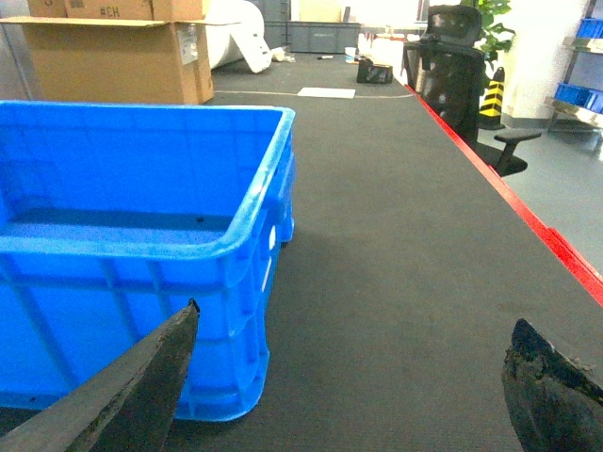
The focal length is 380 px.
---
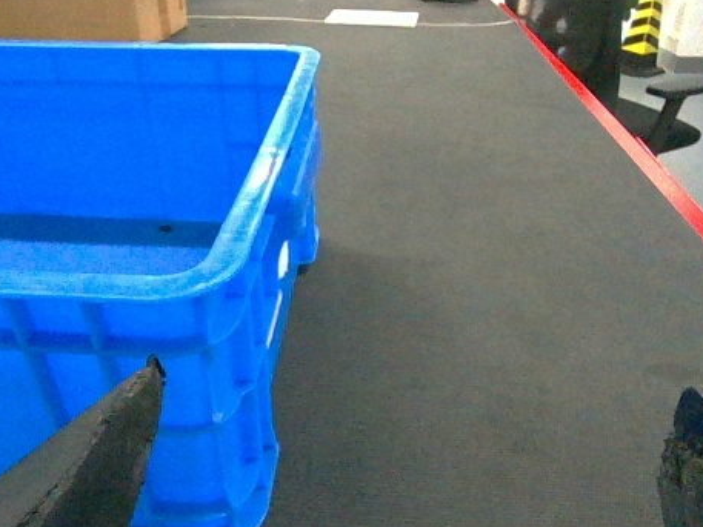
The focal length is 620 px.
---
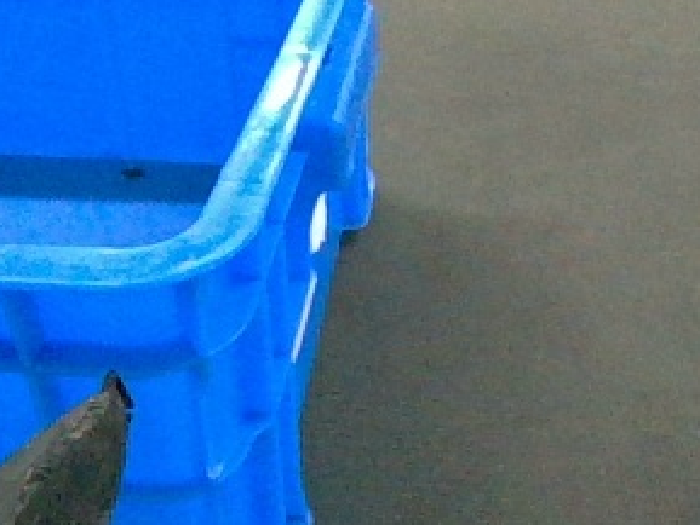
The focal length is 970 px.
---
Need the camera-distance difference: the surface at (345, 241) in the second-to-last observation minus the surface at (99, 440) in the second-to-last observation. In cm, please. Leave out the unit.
48.2
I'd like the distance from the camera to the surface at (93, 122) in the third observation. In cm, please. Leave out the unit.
54.8
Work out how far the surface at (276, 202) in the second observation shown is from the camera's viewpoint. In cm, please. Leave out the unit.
30.5
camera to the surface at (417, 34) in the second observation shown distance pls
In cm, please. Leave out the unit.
128.5
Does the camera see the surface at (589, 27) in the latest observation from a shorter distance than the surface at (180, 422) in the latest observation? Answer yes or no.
No
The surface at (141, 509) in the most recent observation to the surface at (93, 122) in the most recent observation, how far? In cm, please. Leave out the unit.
33.0
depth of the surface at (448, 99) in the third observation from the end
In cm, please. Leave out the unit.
158.6
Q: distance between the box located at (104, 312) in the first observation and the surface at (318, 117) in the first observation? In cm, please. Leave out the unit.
98.3
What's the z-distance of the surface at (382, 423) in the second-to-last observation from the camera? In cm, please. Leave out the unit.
37.9
